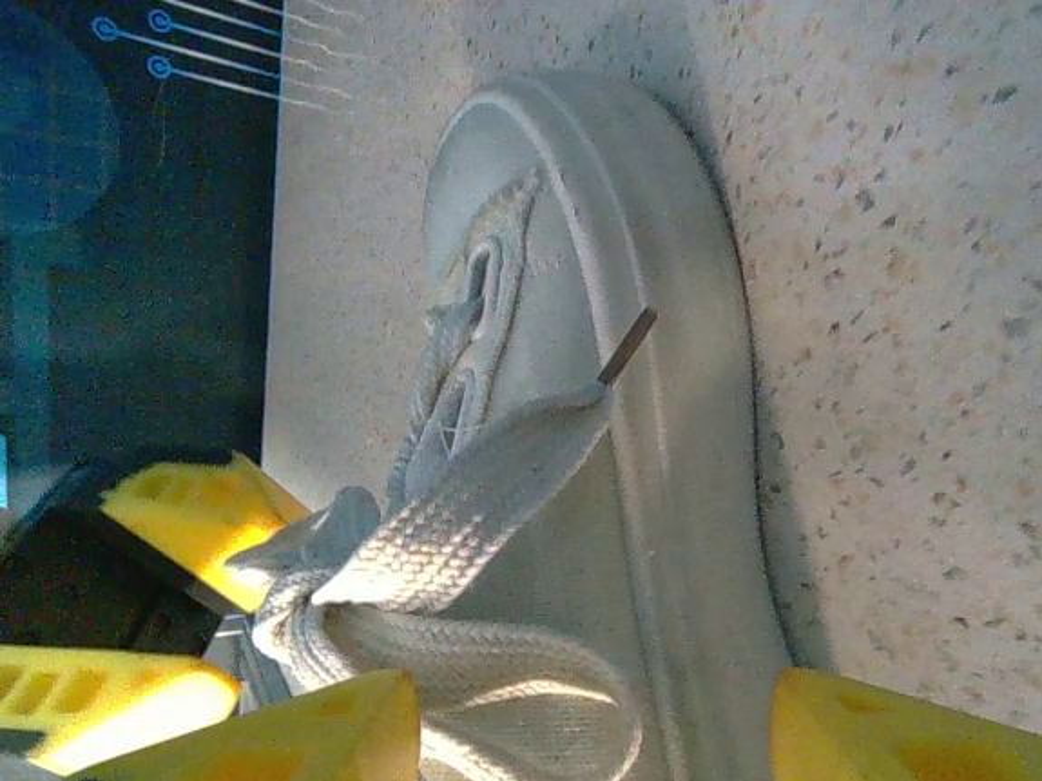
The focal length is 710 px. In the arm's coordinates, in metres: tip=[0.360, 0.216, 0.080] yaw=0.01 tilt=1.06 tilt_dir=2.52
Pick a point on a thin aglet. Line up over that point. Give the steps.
Thin aglet: pixel (638, 330)
Going straight down, the gripper lands at: (897, 642)
Error right in the image ≈ -0.031 m
Error up in the image ≈ 0.061 m
Image right, in the arm's axes = (cos(yaw), sin(yaw)) = (cos(0.01), sin(0.01)) = (1.000, 0.010)
Image up, in the arm's axes = (-sin(yaw), cos(yaw)) = (-0.010, 1.000)
Move = error right × image right + error up × image up = -0.031 × (1.000, 0.010) + 0.061 × (-0.010, 1.000) = (-0.032, 0.061) m
Goal = tip + move = (0.360, 0.216) + (-0.032, 0.061) = (0.328, 0.277) m
Distance to move = √((-0.032)² + 0.061²) = 0.069 m
Already lined up (within 0.02 m)? 0.069 ≥ 0.02, so no
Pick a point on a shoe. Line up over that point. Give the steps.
Shoe: pixel (562, 571)
Going straight down, the gripper lands at: (897, 642)
Error right in the image ≈ -0.031 m
Error up in the image ≈ 0.014 m
Image right, in the arm's axes = (cos(yaw), sin(yaw)) = (cos(0.01), sin(0.01)) = (1.000, 0.010)
Image up, in the arm's axes = (-sin(yaw), cos(yaw)) = (-0.010, 1.000)
Move = error right × image right + error up × image up = -0.031 × (1.000, 0.010) + 0.014 × (-0.010, 1.000) = (-0.031, 0.014) m
Goal = tip + move = (0.360, 0.216) + (-0.031, 0.014) = (0.329, 0.230) m
Distance to move = √((-0.031)² + 0.014²) = 0.034 m
Already lined up (within 0.02 m)? 0.034 ≥ 0.02, so no
